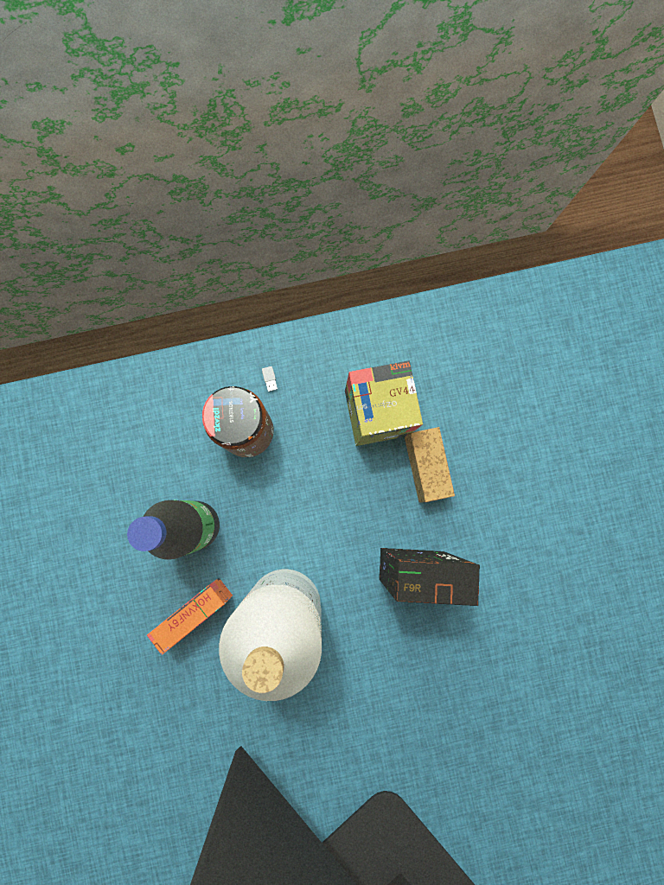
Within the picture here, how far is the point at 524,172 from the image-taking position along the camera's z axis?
1.208 meters

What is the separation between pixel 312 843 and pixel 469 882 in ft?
0.720

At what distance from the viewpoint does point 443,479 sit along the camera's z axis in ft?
2.464

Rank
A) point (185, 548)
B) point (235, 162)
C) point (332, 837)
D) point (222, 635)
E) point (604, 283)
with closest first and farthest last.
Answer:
point (222, 635)
point (185, 548)
point (332, 837)
point (604, 283)
point (235, 162)

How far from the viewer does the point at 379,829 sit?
754 millimetres

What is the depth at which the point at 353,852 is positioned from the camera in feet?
2.464

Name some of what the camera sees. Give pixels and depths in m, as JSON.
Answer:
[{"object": "jar", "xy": [238, 422], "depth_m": 0.663}]

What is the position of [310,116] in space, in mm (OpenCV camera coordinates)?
(-29, -444, 880)

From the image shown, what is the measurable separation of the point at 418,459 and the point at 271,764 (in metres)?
0.402

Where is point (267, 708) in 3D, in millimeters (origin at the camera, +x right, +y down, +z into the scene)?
(-77, 318, 774)

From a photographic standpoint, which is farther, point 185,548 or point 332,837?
point 332,837

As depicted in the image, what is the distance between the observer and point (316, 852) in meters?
0.659

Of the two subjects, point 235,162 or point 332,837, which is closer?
point 332,837

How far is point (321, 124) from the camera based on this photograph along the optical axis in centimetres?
90.6

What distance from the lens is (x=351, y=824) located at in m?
0.754

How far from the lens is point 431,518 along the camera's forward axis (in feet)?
2.623

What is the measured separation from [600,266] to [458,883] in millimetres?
770

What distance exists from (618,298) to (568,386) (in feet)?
0.440
